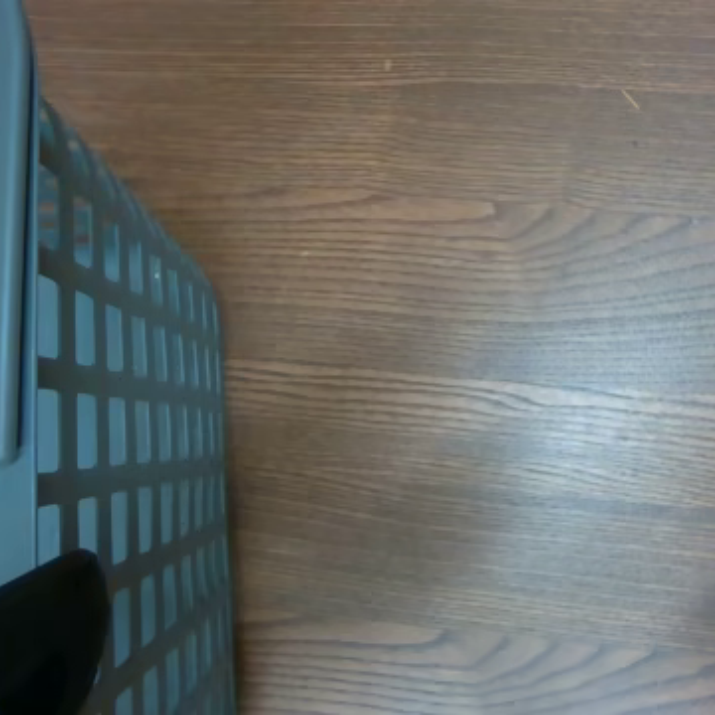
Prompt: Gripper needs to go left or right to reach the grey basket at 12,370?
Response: To reach the grey basket at 12,370, the hand has to go left.

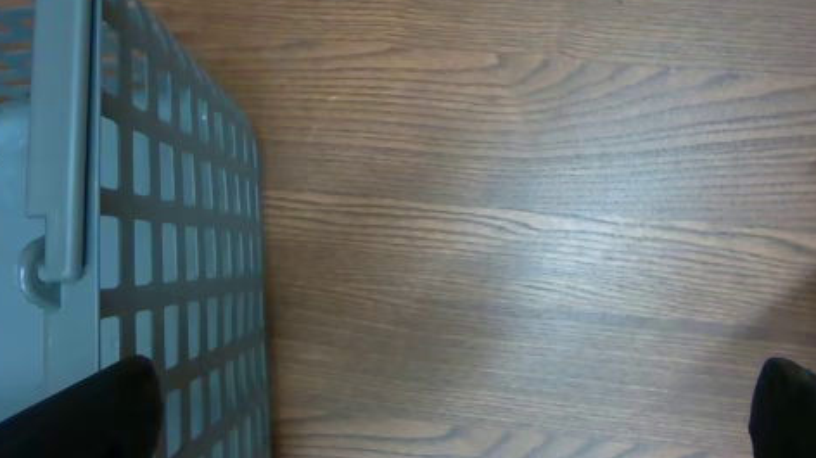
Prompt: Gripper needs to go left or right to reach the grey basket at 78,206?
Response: To reach the grey basket at 78,206, the hand has to go left.

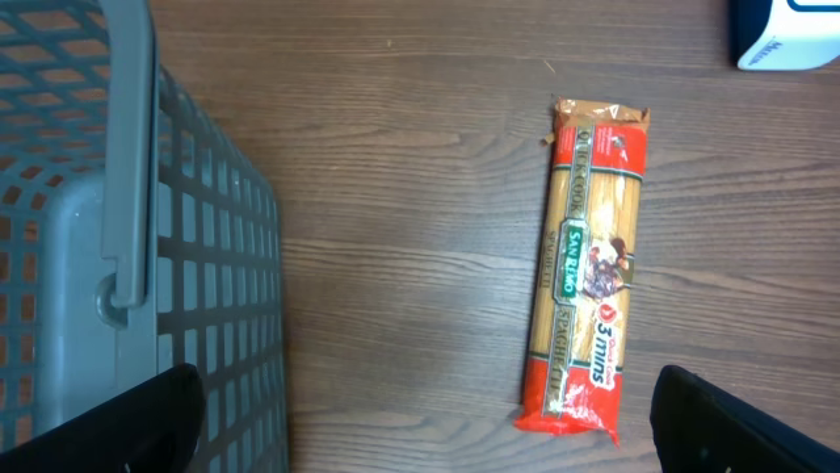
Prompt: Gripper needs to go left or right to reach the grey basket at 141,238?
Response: To reach the grey basket at 141,238, the hand has to go left.

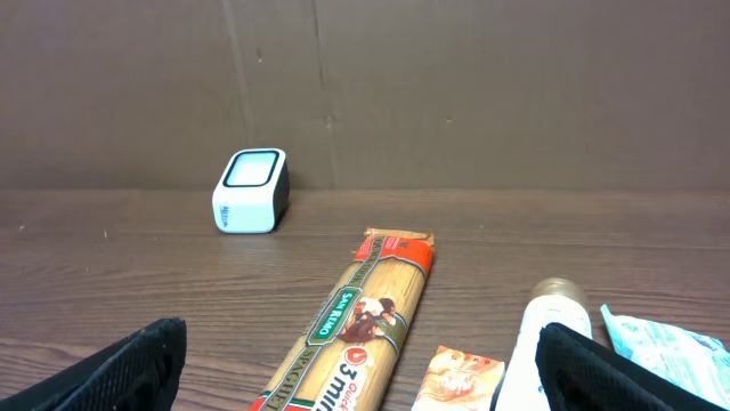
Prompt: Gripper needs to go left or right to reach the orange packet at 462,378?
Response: To reach the orange packet at 462,378, the hand has to go right.

